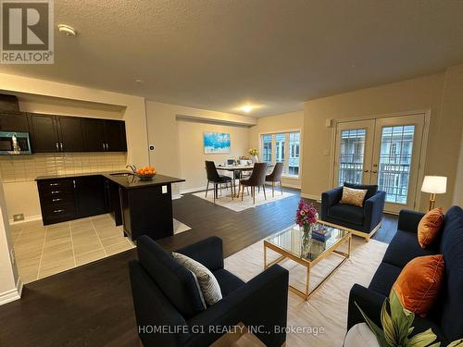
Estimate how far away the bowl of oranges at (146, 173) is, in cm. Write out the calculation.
Opposite edges: (136, 172), (156, 172)
Physical size ≈ 33.1 cm
Size in pixels = 156 - 136 = 20 px
Focal length ≈ 190 px
Distance from the camera = focal length × physical size / size in pixels = 190 × 33.1 / 20 = 314.4 cm
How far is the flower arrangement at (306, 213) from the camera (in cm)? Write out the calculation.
Opposite edges: (303, 199), (303, 227)
Physical size ≈ 29.2 cm
Size in pixels = 227 - 199 = 28 px
Distance from the camera = focal length × physical size / size in pixels = 190 × 29.2 / 28 = 198.1 cm
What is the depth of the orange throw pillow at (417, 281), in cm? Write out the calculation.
Opposite edges: (439, 254), (409, 311)
Physical size ≈ 34.3 cm
Size in pixels = √((439 - 409)² + (311 - 254)²) = 64 px
Distance from the camera = focal length × physical size / size in pixels = 190 × 34.3 / 64 = 101.8 cm
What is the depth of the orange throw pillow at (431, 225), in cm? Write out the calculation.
Opposite edges: (440, 208), (420, 247)
Physical size ≈ 39.9 cm
Size in pixels = √((440 - 420)² + (247 - 208)²) = 44 px
Distance from the camera = focal length × physical size / size in pixels = 190 × 39.9 / 44 = 172.3 cm
